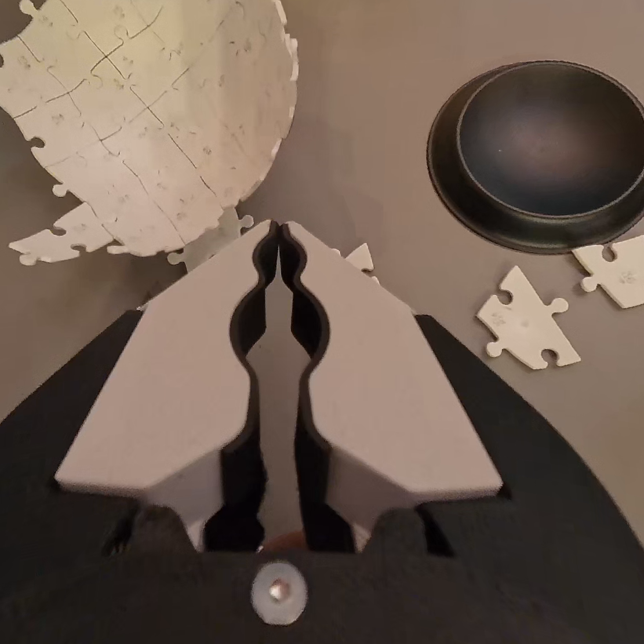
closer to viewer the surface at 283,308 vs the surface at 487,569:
the surface at 487,569
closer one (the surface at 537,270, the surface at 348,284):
the surface at 348,284
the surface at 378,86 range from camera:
21 cm
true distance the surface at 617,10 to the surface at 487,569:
25 cm
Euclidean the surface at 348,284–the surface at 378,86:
15 cm
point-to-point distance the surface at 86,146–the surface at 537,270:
20 cm
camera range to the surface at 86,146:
19 cm
